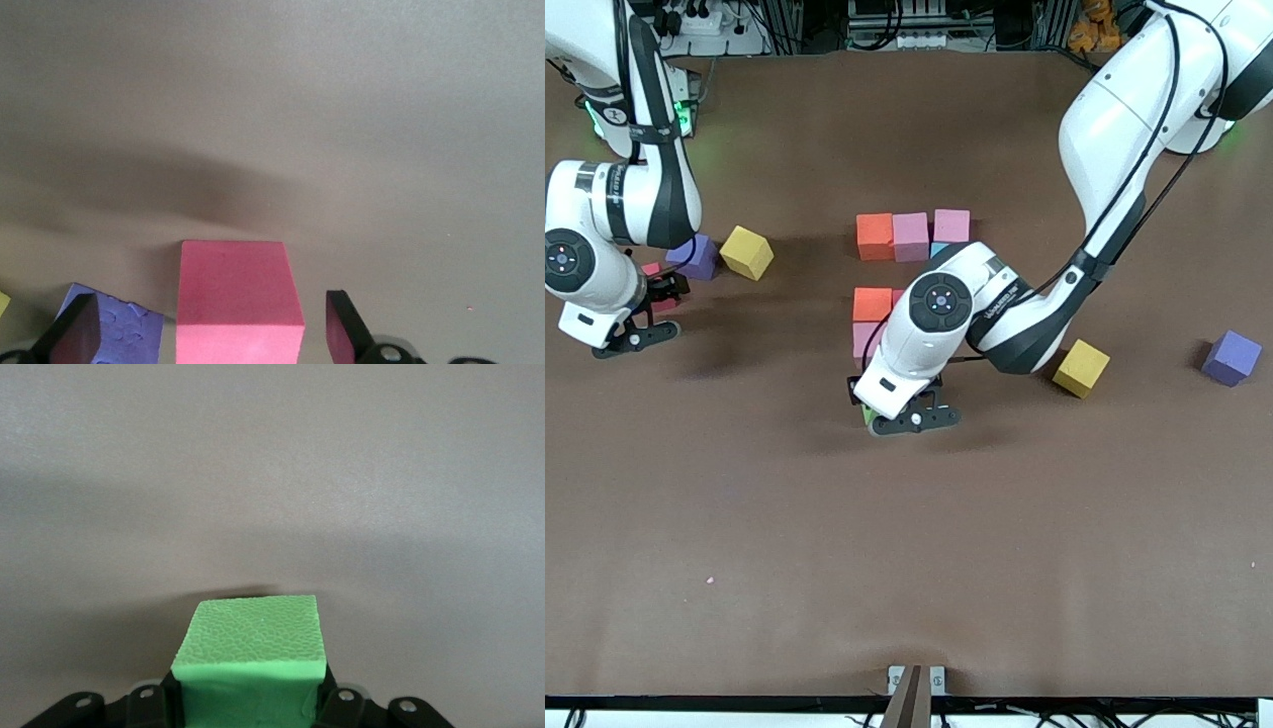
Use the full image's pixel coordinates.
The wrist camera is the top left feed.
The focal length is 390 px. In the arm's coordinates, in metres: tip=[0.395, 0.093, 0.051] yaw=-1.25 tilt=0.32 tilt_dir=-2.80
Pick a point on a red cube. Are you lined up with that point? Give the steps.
Red cube: at (239, 308)
Where the gripper would land: (217, 219)
Offset right in the picture ≈ 0.011 m
Offset up in the picture ≈ -0.017 m
Picture right, in the arm's axes = (cos(yaw), sin(yaw)) = (cos(-1.25), sin(-1.25)) = (0.315, -0.949)
Picture up, in the arm's axes = (-sin(yaw), cos(yaw)) = (0.949, 0.315)
Move = offset right × picture right + offset up × picture up = 0.011 × (0.315, -0.949) + (-0.017) × (0.949, 0.315) = (-0.013, -0.016) m
New position = tip + move = (0.395, 0.093) + (-0.013, -0.016) = (0.382, 0.077) m
Distance to move = √((-0.013)² + (-0.016)²) = 0.021 m
Lined up (within 0.02 m)? 0.021 ≥ 0.02, so no
